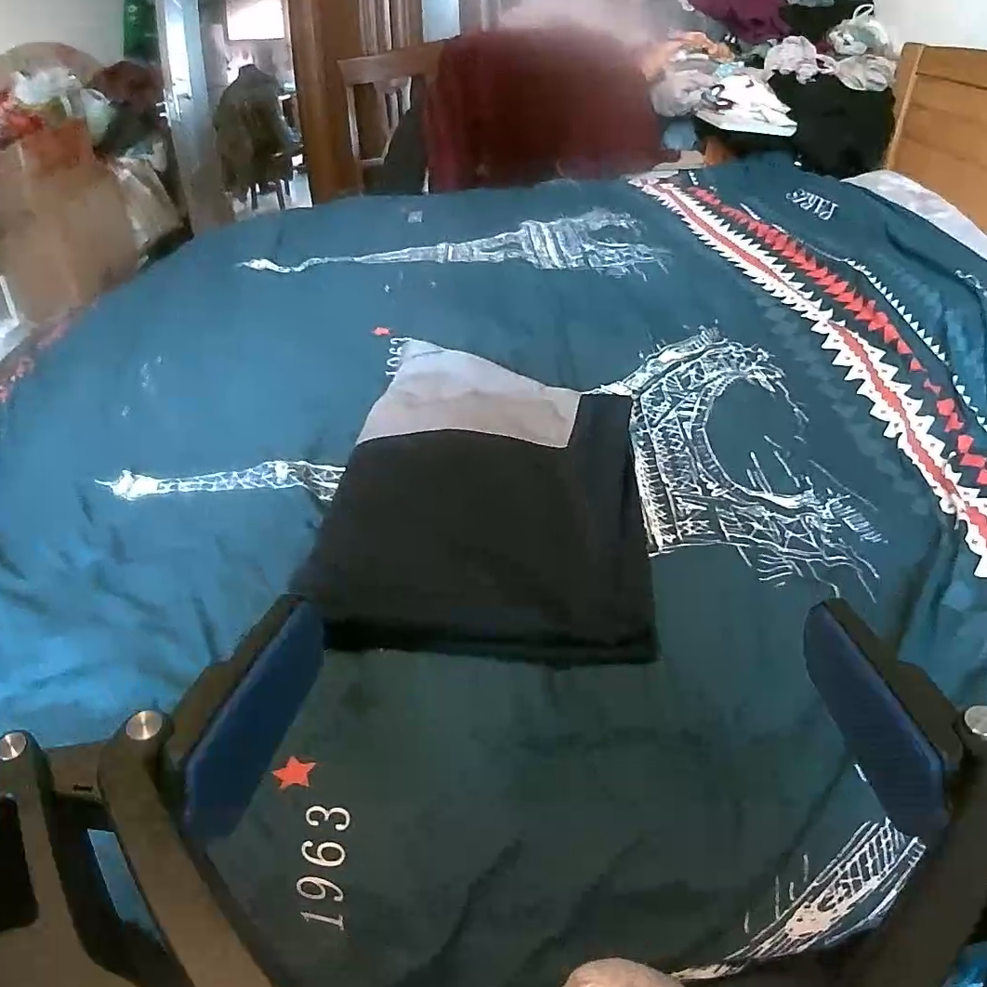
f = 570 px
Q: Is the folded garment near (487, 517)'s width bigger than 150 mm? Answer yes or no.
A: yes
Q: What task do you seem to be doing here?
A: Folding clothes on a bed
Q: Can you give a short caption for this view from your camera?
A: Folded dark cloth on a Paris-themed bedspread
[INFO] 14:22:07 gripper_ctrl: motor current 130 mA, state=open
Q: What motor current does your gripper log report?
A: 130 mA
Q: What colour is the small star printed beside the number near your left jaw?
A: Red
